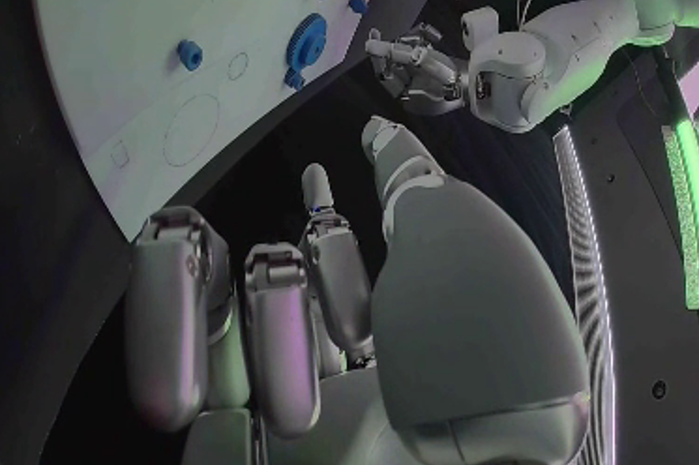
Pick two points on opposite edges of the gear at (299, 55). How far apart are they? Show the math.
Real size ≈ 7.2 cm
Edges: (285, 77), (323, 19)
Size in pixels = √((323 - 285)² + (77 - 19)²) = 69 px
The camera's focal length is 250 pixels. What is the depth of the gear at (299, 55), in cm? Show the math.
Distance from the camera = focal length × real size / size in pixels = 250 × 7.2 / 69 = 26.1 cm
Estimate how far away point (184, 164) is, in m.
0.188
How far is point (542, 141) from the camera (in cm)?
221.0
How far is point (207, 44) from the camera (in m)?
0.136
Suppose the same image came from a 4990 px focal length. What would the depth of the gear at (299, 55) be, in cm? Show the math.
Distance from the camera = focal length × real size / size in pixels = 4990 × 7.2 / 69 = 520.7 cm
